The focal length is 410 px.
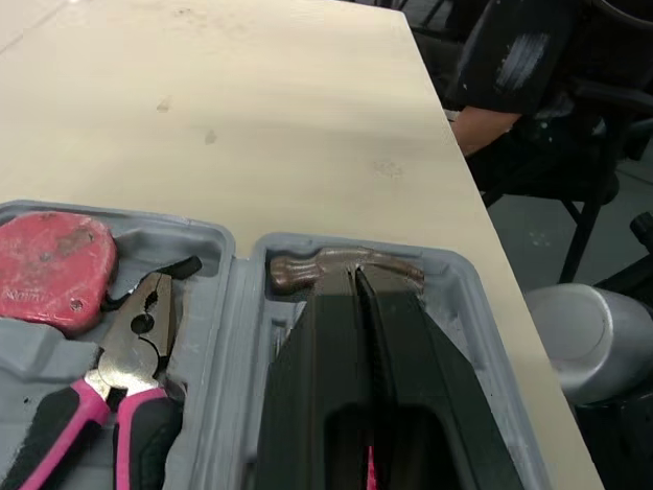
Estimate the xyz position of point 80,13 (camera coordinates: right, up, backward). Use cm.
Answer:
(-24.5, 23.1, -40.6)

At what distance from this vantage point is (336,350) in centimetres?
6.4

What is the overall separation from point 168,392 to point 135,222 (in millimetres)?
88

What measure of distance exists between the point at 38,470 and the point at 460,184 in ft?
0.883

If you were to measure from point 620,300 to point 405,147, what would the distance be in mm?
210

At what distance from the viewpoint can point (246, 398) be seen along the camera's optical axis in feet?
0.489

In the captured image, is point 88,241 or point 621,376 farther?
point 621,376

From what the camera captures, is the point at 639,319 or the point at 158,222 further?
the point at 639,319

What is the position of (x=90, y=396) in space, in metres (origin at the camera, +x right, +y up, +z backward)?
(-0.083, -0.053, -0.143)

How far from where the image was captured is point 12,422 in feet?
0.454

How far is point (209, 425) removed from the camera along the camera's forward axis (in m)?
0.142

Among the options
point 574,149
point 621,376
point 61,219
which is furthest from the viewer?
point 574,149

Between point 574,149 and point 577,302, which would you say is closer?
point 577,302

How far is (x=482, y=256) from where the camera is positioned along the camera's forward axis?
23.9 cm

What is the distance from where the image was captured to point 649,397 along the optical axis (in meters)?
0.301

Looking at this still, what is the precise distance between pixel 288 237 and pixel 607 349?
258 millimetres

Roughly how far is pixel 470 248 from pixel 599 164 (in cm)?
81.8

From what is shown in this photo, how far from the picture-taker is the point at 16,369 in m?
0.149

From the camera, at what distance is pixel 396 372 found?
0.061 meters

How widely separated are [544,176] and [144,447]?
957 mm

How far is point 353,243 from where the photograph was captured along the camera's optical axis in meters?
0.208

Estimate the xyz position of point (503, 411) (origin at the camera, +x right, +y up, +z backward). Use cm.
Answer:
(6.8, -6.5, -16.0)

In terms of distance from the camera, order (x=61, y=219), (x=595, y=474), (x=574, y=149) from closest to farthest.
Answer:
(x=595, y=474)
(x=61, y=219)
(x=574, y=149)
